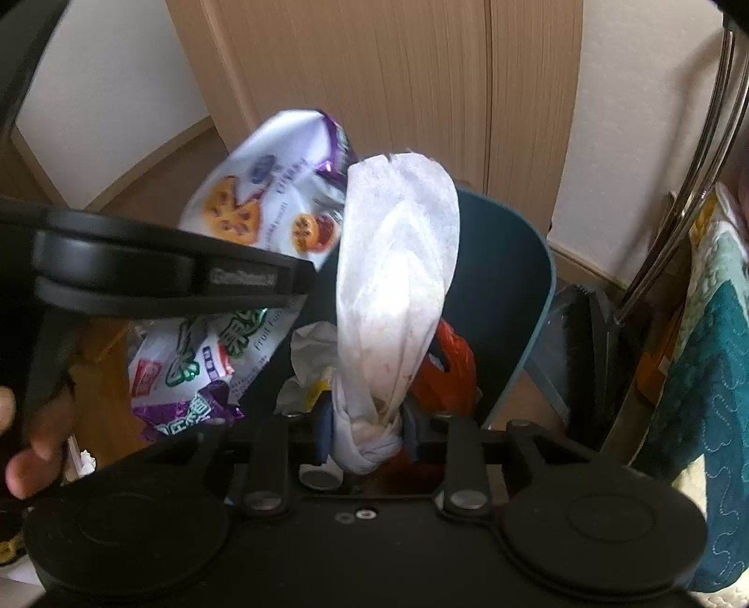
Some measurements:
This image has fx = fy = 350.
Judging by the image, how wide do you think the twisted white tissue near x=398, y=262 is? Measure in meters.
0.037 meters

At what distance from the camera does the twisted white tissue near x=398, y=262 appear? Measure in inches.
4.9 inches

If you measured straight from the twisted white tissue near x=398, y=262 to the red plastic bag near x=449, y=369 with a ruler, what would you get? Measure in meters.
0.175 meters

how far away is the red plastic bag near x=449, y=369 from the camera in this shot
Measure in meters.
0.277 meters

